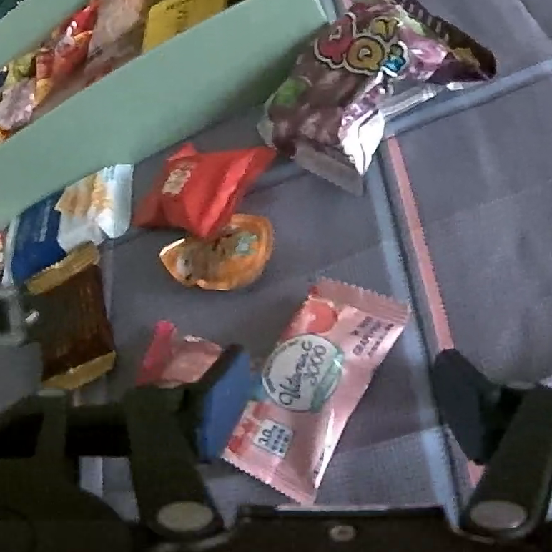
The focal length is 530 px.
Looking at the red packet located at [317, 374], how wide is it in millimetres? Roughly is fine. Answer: 34
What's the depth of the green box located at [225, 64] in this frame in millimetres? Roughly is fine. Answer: 248
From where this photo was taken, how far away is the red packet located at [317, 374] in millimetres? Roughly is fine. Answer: 171
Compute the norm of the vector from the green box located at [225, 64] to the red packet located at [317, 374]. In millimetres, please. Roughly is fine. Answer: 158
